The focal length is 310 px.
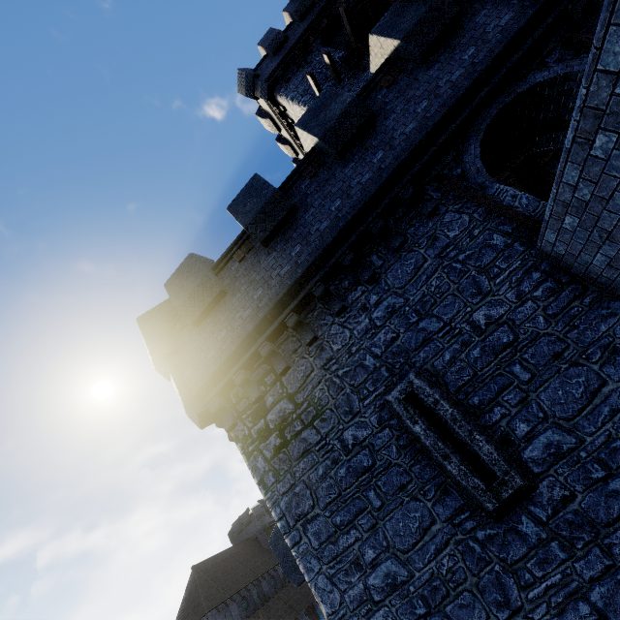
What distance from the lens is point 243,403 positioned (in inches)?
312

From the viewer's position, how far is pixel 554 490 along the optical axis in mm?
4703

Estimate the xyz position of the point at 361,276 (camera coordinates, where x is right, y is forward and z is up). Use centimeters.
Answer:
(120, 718, 77)

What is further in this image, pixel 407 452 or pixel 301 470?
pixel 301 470

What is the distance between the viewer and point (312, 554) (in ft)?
20.0

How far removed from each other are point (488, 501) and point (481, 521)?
450mm

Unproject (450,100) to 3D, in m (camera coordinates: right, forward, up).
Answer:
(3.19, 7.02, 4.75)

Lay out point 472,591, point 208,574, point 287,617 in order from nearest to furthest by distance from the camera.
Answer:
point 472,591 < point 287,617 < point 208,574

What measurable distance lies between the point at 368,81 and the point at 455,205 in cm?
459

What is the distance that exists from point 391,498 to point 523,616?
87.4 inches

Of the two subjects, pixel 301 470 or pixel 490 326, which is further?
pixel 301 470

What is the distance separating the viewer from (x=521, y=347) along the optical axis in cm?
543

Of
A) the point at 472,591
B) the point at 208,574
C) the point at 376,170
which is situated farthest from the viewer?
the point at 208,574

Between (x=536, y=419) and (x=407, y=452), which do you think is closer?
(x=536, y=419)

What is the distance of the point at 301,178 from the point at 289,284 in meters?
3.17

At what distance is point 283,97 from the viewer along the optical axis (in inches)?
742

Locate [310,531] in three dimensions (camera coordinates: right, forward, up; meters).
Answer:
(0.01, 6.23, -4.45)

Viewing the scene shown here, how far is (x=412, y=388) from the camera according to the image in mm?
5871

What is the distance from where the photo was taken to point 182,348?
8922mm

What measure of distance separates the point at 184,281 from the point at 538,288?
8.42 metres

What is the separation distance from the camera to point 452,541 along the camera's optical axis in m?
5.11

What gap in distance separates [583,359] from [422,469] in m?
3.21

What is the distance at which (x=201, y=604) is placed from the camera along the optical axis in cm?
3469
